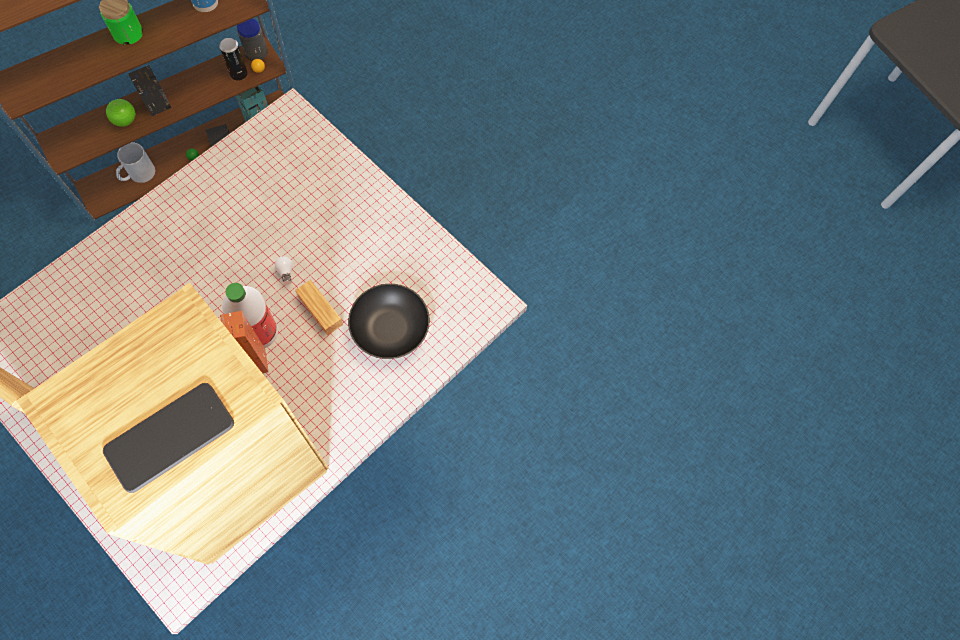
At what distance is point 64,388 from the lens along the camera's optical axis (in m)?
0.984

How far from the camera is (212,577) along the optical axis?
1313 millimetres

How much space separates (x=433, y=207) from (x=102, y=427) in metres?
1.739

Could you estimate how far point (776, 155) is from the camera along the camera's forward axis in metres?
2.740

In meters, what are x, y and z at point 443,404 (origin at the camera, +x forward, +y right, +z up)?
(2.365, -0.108, -0.249)

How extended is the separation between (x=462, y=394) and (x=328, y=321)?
97.6cm

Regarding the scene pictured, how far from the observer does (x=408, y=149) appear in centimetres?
268.3

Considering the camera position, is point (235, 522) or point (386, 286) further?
point (386, 286)

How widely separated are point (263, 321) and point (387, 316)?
230 millimetres

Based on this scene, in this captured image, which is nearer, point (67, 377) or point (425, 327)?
point (67, 377)

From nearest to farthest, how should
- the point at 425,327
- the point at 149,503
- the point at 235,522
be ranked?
the point at 149,503 < the point at 235,522 < the point at 425,327

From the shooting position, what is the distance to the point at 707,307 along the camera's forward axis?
251.8 cm

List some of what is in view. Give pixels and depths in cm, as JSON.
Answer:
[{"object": "block", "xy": [319, 307], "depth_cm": 146.3}, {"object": "bottle", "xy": [251, 311], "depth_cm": 133.3}]

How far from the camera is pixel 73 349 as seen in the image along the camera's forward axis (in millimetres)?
1445

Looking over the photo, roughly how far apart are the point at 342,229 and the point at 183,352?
1.973 feet

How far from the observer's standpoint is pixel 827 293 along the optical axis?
255.5 cm

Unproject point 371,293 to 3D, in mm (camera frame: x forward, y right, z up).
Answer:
(1480, -200, 49)

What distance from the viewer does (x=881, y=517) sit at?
2299mm
